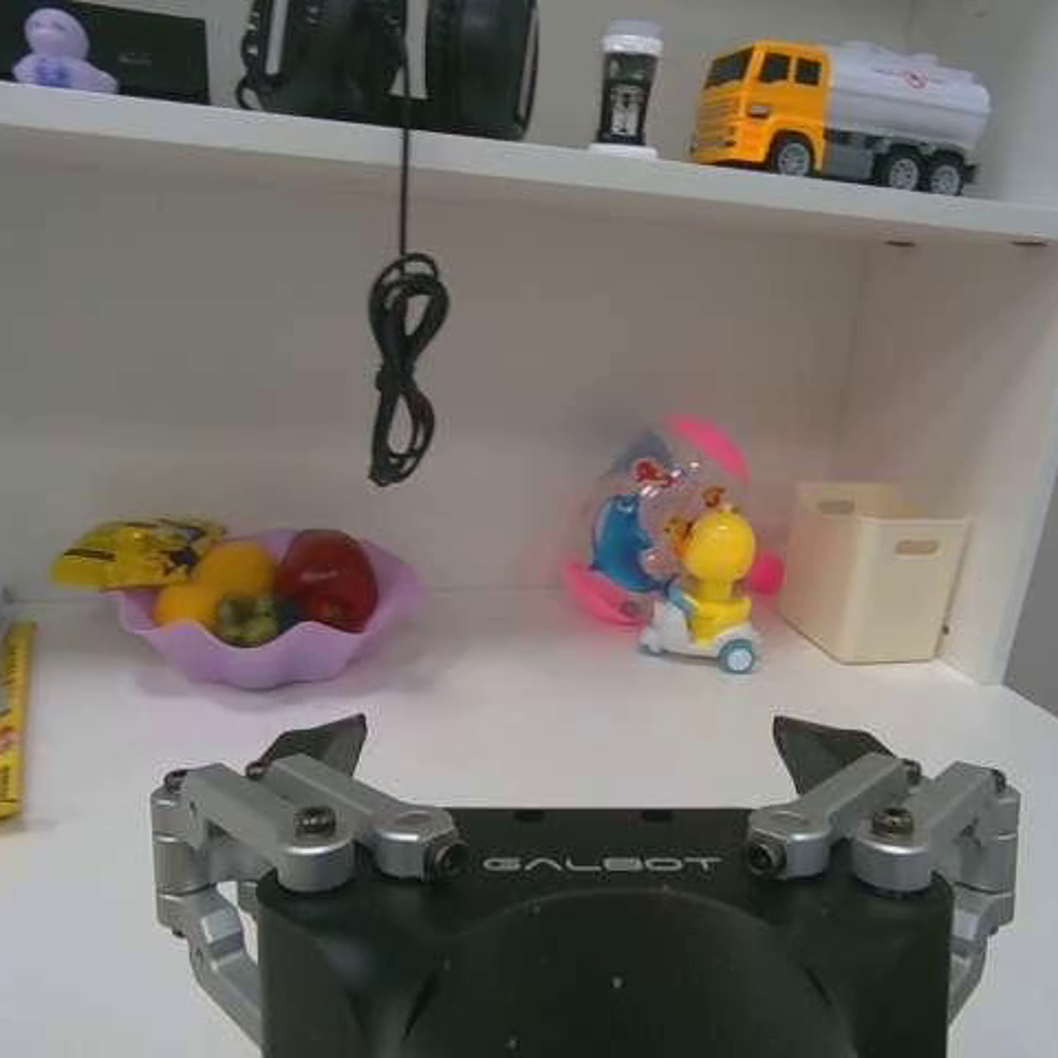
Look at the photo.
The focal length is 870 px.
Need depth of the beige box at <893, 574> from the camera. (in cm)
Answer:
65.4 centimeters
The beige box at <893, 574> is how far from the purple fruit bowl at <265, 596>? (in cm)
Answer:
45.8 centimeters
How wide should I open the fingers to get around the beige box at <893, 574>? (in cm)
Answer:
13.3 centimeters
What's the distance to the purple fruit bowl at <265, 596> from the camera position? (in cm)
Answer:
56.0 centimeters
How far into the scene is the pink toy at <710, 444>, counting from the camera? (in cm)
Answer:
68.4 centimeters
